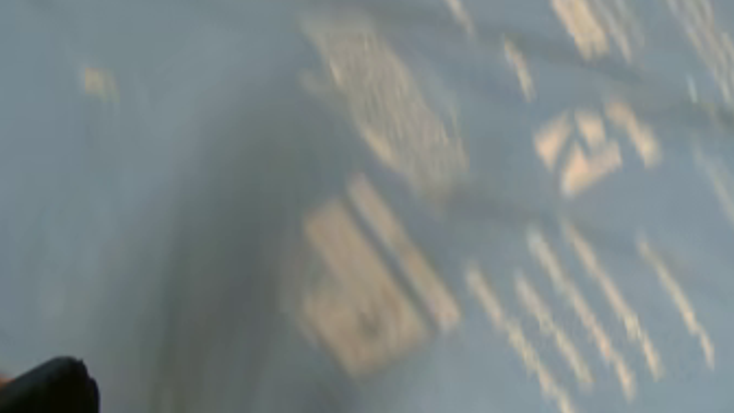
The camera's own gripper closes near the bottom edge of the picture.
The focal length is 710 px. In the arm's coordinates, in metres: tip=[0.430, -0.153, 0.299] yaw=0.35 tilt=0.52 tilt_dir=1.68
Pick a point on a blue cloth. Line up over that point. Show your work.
Blue cloth: at (494, 116)
Going straight down, the gripper lands at: (360, 236)
Gap right in the picture ≈ 0.075 m
Gap up in the picture ≈ 0.068 m
Picture right, in the arm's axes = (cos(yaw), sin(yaw)) = (cos(0.35), sin(0.35)) = (0.939, 0.343)
Picture up, in the arm's axes = (-sin(yaw), cos(yaw)) = (-0.343, 0.939)
Move = gap right * picture right + gap up * picture up = 0.075 * (0.939, 0.343) + 0.068 * (-0.343, 0.939) = (0.047, 0.090) m
Goal = tip + move = (0.430, -0.153) + (0.047, 0.090) = (0.477, -0.063) m
Distance to move = sqrt(0.047^2 + 0.090^2) = 0.102 m
Lined up already (within 0.02 m)? 0.102 >= 0.02, so no
